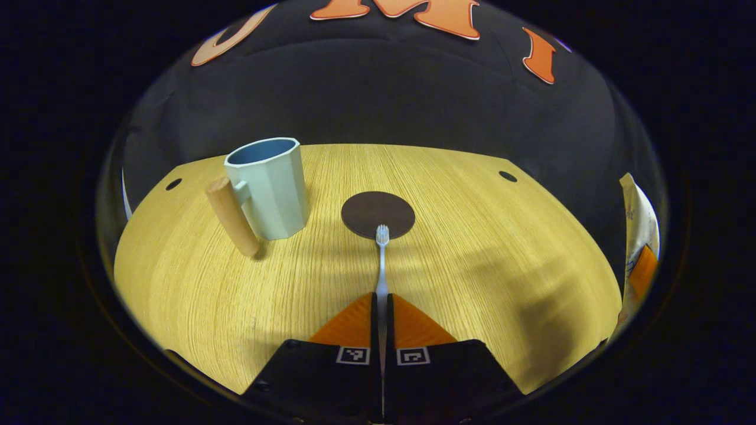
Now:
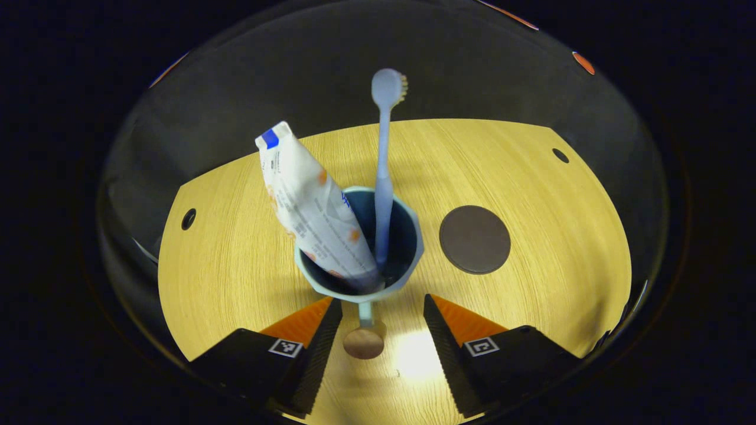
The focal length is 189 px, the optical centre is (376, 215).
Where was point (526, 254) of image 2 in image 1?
[435, 234]
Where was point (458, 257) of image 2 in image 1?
[352, 220]
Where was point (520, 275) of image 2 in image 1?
[422, 249]
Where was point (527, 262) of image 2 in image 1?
[435, 241]
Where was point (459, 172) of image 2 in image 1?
[382, 173]
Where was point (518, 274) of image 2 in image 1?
[420, 248]
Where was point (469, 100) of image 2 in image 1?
[412, 127]
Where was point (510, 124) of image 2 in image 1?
[457, 152]
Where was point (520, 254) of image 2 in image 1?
[426, 232]
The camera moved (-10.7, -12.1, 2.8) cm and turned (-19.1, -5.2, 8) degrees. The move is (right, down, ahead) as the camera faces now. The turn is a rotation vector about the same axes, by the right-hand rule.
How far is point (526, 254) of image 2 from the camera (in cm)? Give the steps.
Match in image 1: (435, 234)
Lens distortion: too large to triangulate
Estimated depth ≈ 19.1 cm
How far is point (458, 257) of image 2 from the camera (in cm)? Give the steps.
Match in image 1: (352, 220)
Lens distortion: too large to triangulate
Estimated depth ≈ 19.7 cm
